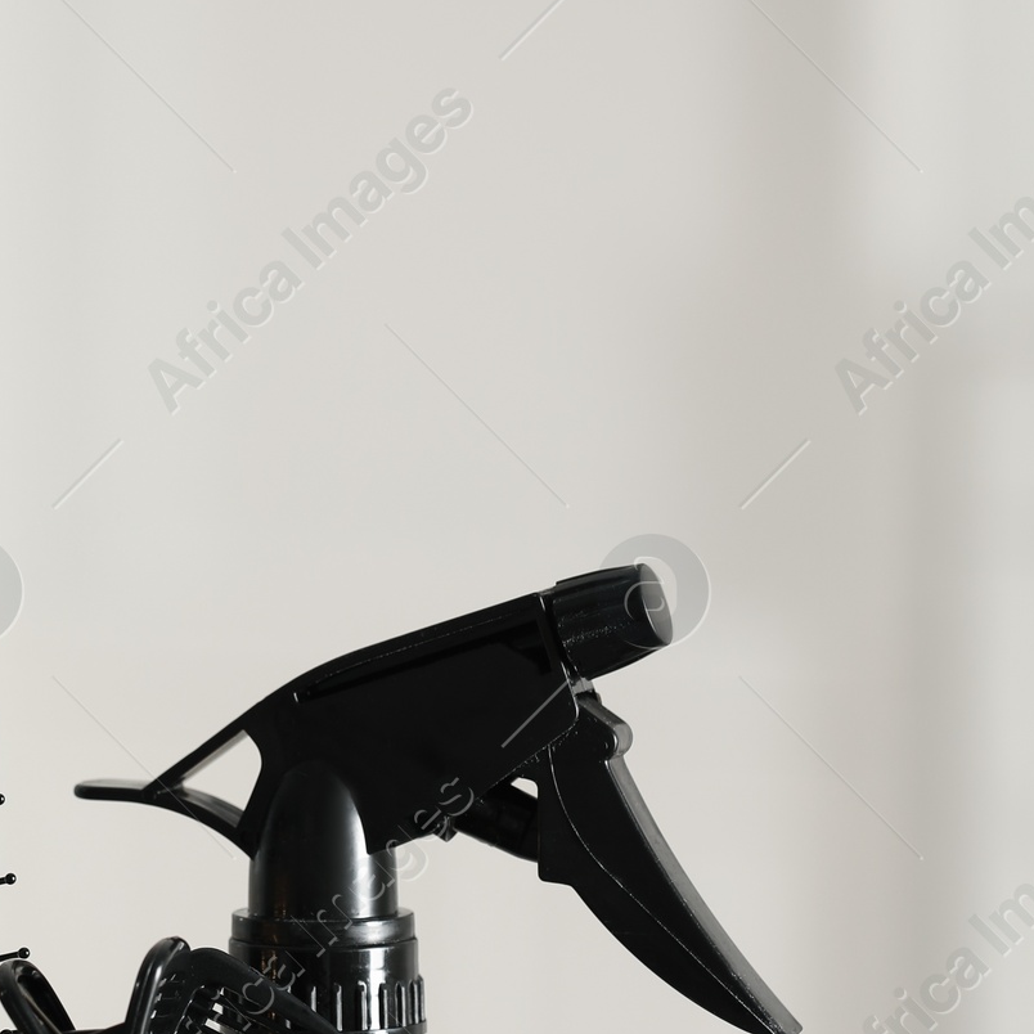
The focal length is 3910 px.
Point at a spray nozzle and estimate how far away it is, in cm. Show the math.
Location: (458, 778)
Endpoints: (75, 791), (637, 798)
Apparent span = √((637 − 75)² + (798 − 791)²) = 562 px
True span ≈ 7.8 cm
Depth = focal length × true span / apparent span = 3910 × 7.8 / 562 = 54.3 cm
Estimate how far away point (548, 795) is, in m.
0.549
